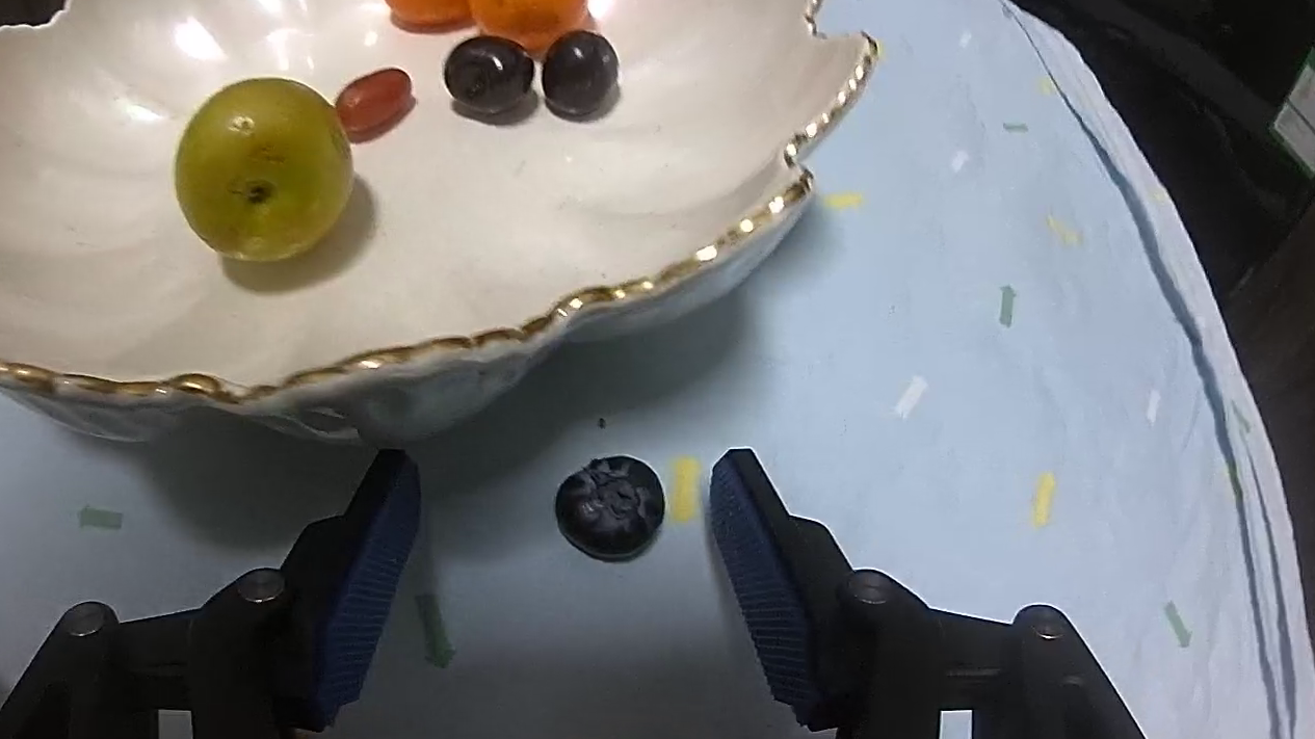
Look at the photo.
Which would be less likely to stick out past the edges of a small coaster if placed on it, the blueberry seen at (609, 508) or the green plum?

The blueberry

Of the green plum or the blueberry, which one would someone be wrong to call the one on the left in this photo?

The blueberry

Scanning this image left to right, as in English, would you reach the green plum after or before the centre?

Before

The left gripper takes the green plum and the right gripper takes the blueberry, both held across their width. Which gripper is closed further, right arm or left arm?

Right arm

